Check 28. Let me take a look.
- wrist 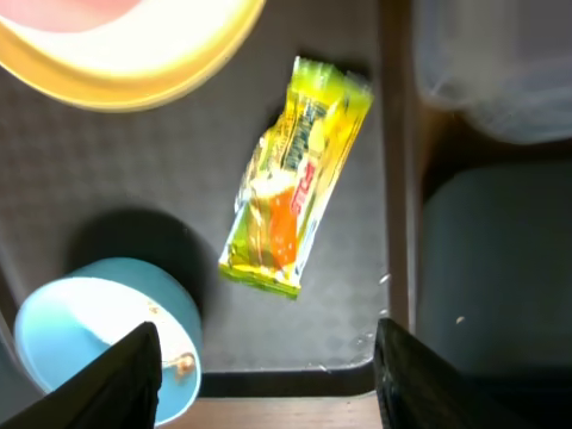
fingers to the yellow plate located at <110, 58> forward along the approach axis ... 15 cm
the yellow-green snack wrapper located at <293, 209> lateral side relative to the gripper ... right
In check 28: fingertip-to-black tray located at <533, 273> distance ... 21 cm
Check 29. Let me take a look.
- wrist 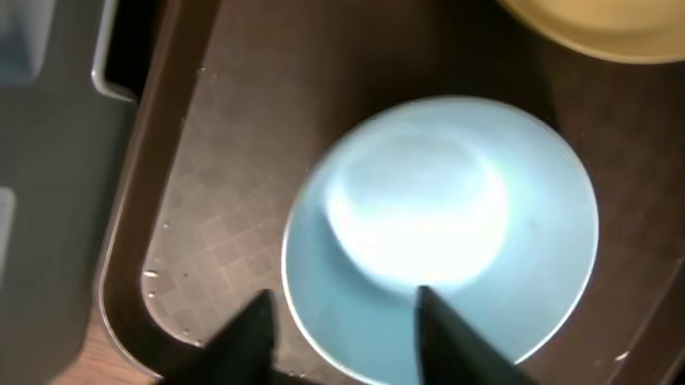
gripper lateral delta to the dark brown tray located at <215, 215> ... 6 cm left
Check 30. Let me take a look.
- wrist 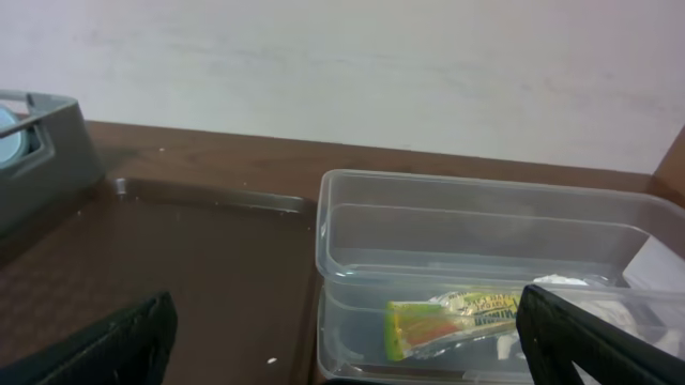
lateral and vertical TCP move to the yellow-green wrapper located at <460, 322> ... 9 cm right, 13 cm down
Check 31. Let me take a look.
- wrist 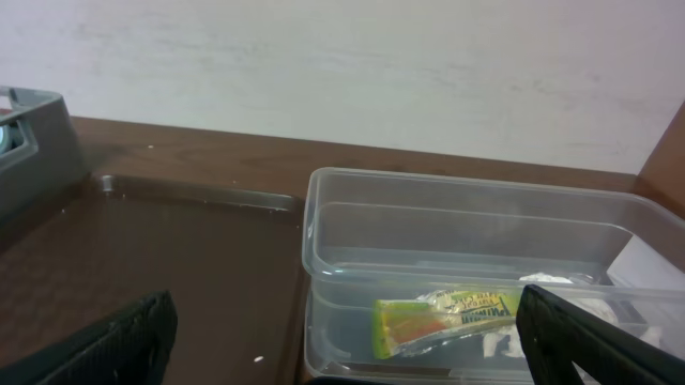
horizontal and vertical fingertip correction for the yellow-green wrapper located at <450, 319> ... 9 cm right, 13 cm down
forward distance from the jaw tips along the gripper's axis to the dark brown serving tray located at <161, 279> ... 17 cm
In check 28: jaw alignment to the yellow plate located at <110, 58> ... 8 cm left, 6 cm up
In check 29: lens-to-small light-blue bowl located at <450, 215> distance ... 17 cm
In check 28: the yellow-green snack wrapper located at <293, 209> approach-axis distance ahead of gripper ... 13 cm
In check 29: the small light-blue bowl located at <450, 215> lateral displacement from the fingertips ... 5 cm right
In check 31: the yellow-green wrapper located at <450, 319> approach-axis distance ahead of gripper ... 13 cm
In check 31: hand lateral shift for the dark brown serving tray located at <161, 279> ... 16 cm left
